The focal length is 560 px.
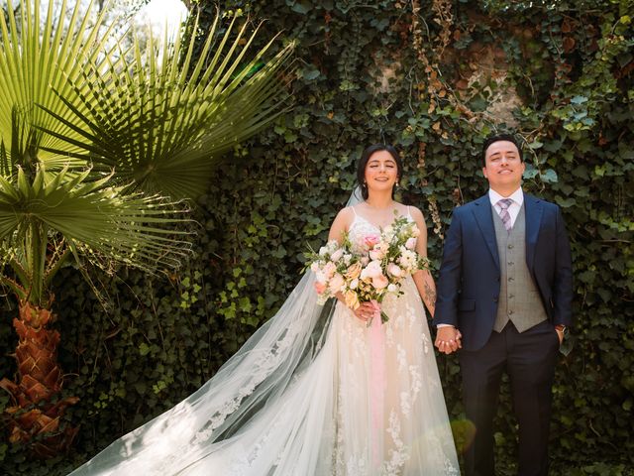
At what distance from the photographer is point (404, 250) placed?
292 centimetres

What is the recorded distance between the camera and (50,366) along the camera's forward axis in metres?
3.72

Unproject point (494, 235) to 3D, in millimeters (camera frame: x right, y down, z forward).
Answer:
(917, -13, 2881)

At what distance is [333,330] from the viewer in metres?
3.29

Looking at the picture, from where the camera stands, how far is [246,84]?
11.4ft

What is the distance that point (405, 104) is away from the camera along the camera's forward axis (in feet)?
12.8

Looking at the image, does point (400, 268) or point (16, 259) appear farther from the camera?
point (16, 259)

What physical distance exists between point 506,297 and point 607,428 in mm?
1634

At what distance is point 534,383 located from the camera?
2848 millimetres

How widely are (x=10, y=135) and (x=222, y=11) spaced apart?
174 cm

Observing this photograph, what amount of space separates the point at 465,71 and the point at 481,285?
1.76m

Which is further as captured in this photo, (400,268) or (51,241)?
(51,241)

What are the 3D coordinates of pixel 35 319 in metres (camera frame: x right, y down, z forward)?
(-1.84, 0.53, 3.64)

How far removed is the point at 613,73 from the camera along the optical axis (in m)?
3.63

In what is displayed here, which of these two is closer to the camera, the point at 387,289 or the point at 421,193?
the point at 387,289

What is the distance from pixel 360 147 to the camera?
3.92m

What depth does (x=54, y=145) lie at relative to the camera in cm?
346

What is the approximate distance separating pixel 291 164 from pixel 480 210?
5.36 feet

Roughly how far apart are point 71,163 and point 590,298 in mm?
3425

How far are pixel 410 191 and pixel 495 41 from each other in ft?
3.84

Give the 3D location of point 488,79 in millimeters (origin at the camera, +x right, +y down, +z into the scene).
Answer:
(1181, -1086, 3838)
